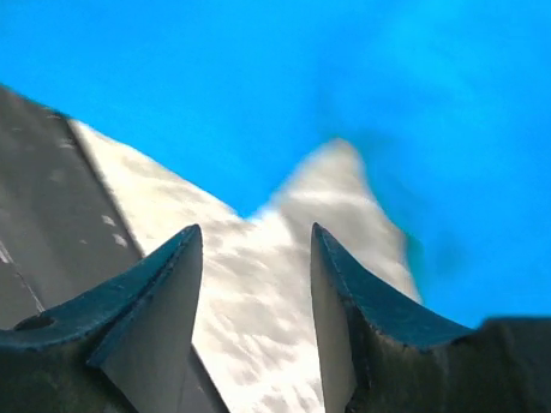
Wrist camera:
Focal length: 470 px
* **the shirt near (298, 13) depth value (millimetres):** 172
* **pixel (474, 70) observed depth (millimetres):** 169
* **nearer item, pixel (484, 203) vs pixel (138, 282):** pixel (138, 282)
